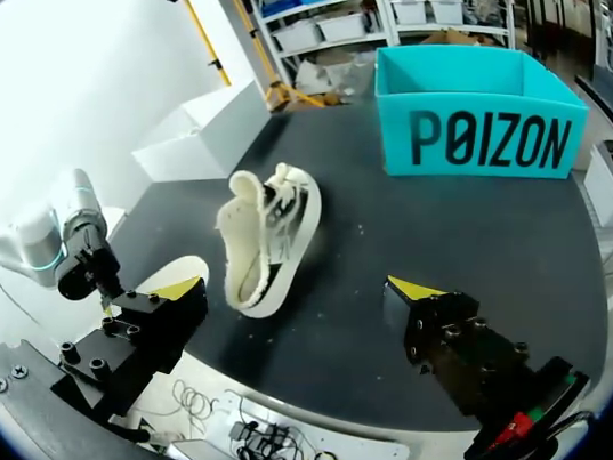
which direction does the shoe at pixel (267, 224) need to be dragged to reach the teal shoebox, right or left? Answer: right
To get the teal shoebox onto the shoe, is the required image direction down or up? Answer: down
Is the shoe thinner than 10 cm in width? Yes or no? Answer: no
